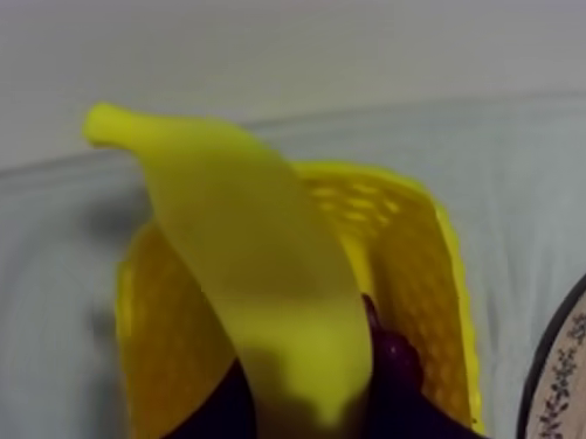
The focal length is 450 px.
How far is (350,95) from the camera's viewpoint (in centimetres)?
33.0

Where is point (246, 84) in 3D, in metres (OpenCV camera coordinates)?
(-0.034, -0.097, 0.314)

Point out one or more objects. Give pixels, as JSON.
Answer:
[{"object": "banana", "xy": [239, 269]}]

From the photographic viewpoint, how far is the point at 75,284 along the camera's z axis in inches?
13.99

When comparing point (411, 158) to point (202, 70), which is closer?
point (202, 70)

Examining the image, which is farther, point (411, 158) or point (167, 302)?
point (411, 158)

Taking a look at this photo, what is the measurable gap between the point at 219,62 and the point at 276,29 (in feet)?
0.163

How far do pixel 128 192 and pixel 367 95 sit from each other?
0.689 feet

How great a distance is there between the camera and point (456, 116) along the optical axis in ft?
1.096

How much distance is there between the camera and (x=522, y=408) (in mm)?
279

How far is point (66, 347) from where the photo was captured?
1.134ft

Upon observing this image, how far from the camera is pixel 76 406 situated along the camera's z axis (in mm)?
334

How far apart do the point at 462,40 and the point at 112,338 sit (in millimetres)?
342

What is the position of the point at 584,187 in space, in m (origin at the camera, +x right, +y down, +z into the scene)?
(0.229, -0.026, 0.302)

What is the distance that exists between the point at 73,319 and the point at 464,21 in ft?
1.232

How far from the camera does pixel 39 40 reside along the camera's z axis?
0.242 meters

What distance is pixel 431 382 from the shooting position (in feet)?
0.819

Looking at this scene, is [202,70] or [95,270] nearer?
[202,70]
